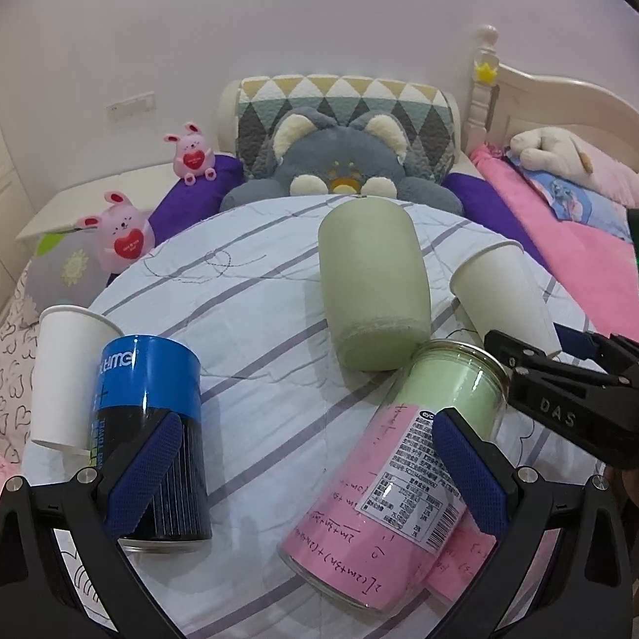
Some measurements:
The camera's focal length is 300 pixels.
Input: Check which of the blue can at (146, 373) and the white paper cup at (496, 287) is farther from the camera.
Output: The white paper cup
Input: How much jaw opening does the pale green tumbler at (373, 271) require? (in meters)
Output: 0.069 m
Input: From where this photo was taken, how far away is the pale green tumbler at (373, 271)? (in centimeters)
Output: 17.4 cm
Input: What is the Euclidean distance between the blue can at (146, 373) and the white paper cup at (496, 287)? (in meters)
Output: 0.219 m
